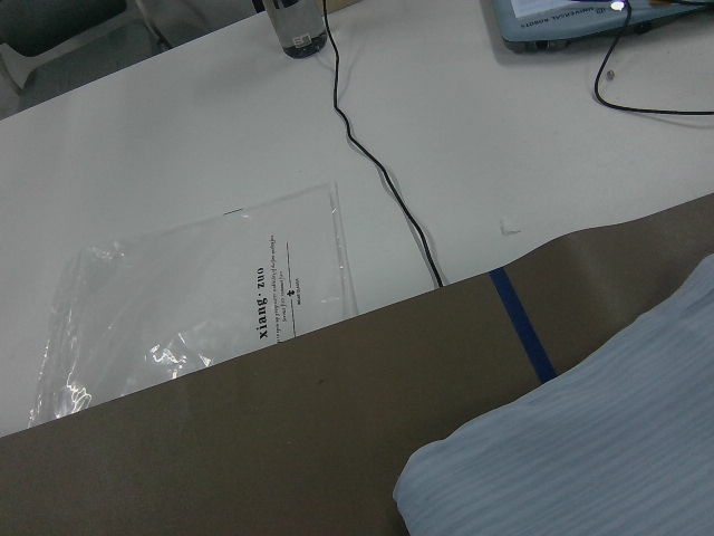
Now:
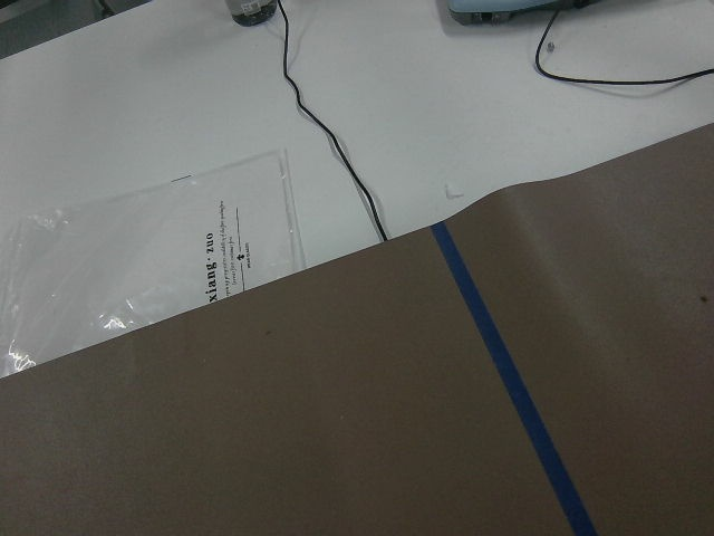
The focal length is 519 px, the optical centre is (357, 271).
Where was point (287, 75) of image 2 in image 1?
[337, 107]
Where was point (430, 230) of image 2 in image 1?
[489, 276]
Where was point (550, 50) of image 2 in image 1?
[610, 79]
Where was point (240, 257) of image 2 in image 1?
[290, 293]
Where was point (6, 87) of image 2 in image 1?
[68, 121]
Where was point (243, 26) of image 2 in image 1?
[294, 58]
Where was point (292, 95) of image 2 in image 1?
[342, 127]
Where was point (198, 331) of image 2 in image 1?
[250, 376]
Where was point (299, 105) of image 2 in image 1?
[349, 138]
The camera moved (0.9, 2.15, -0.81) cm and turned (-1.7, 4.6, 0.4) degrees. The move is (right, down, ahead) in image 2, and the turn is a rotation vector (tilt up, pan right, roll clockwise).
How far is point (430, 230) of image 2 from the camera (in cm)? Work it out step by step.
Match in image 1: (489, 276)
Lens distortion: small
Without the rotation = (489, 276) rotated by (1.7, -4.6, -0.4) degrees = (445, 260)
Shift in y = 260 - 230 = 30 px
Pixels from centre = 260 - 271 = -11 px
Depth = (focal length * move down - pixels from centre * move ahead) / shift = (519 * 2.15 - (-11) * (-0.81)) / 30 = (1115.85 - 8.91) / 30 = 1106.94 / 30 = 36.9 cm
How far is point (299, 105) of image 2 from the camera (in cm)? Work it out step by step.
Match in image 1: (349, 138)
Lens distortion: small
Without the rotation = (349, 138) rotated by (1.7, -4.6, -0.4) degrees = (306, 121)
Shift in y = 121 - 105 = 16 px
Pixels from centre = 121 - 271 = -150 px
Depth = (focal length * move down - pixels from centre * move ahead) / shift = (519 * 2.15 - (-150) * (-0.81)) / 16 = (1115.85 - 121.5) / 16 = 994.35 / 16 = 62.1 cm
